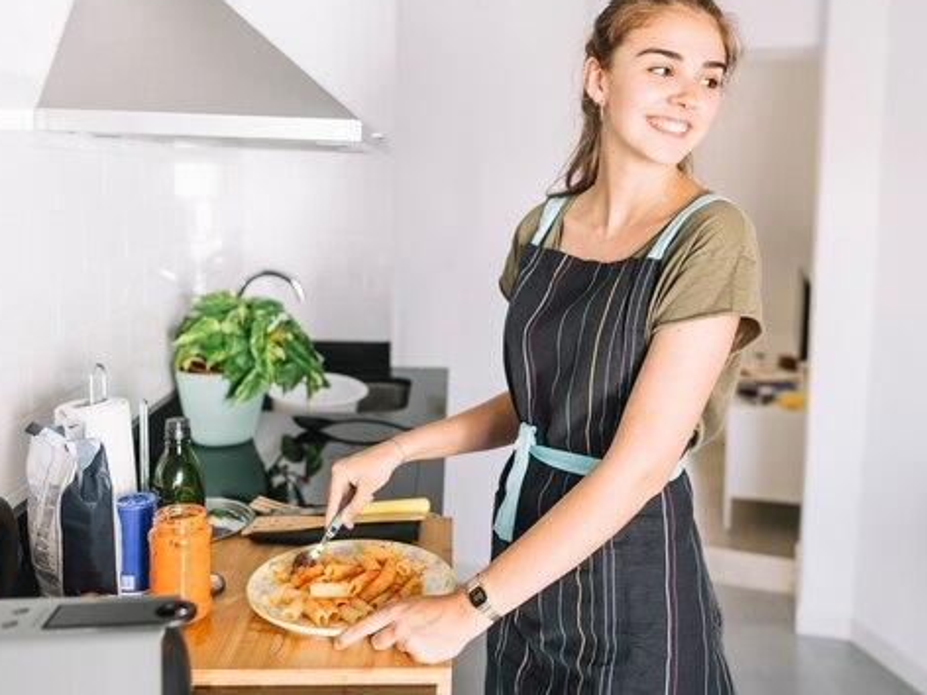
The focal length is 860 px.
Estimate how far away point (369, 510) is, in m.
1.262
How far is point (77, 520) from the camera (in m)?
1.057
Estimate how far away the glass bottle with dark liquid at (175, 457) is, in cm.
124.0
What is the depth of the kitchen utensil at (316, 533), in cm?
128.3
